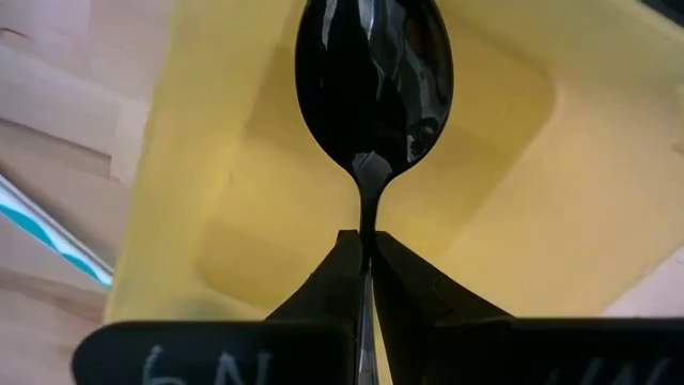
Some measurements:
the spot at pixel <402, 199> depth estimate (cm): 15.9
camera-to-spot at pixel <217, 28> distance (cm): 13.2
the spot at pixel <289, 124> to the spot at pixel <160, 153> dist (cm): 6.2
